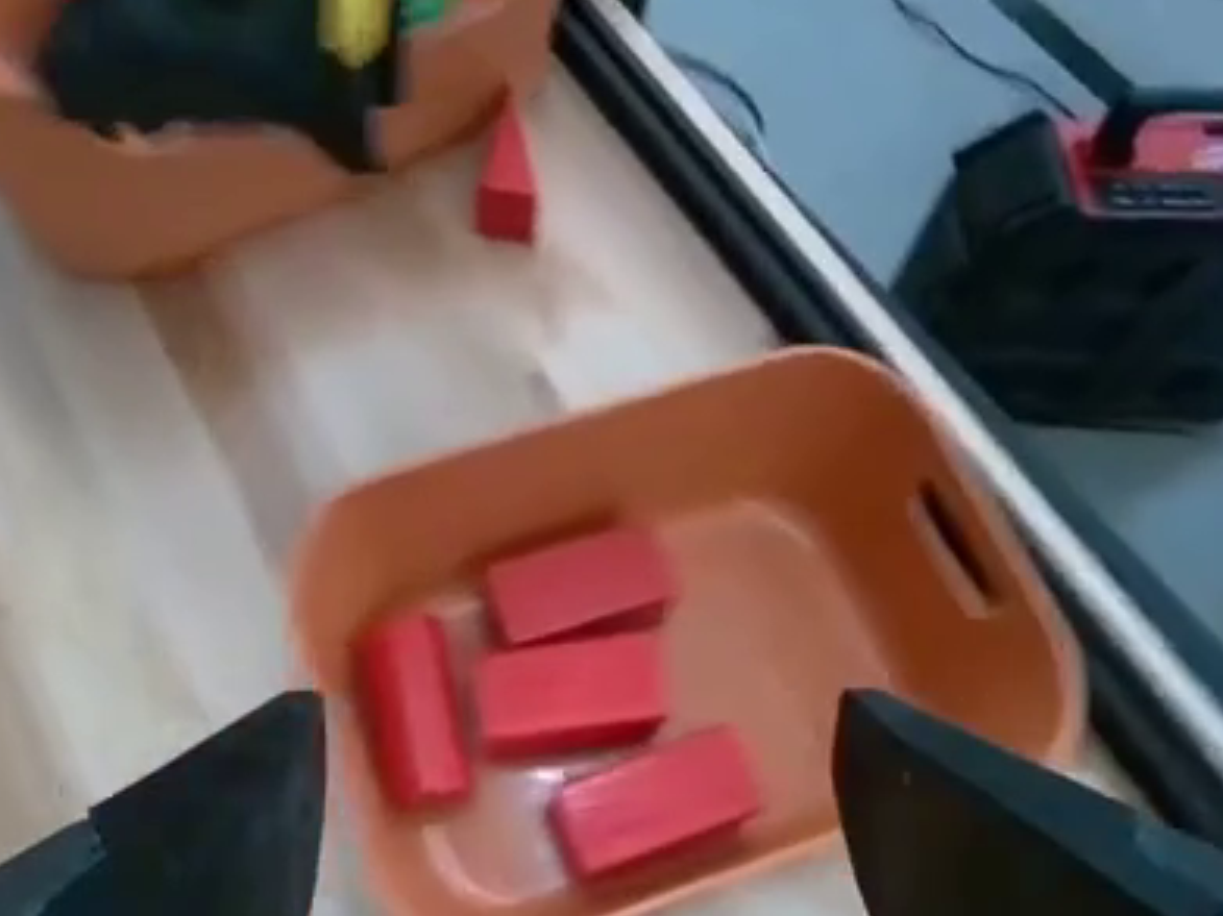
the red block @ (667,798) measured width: 1.2 inches.
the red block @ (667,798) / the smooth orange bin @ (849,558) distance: 4.6 inches.
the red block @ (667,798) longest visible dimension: 2.5 inches.
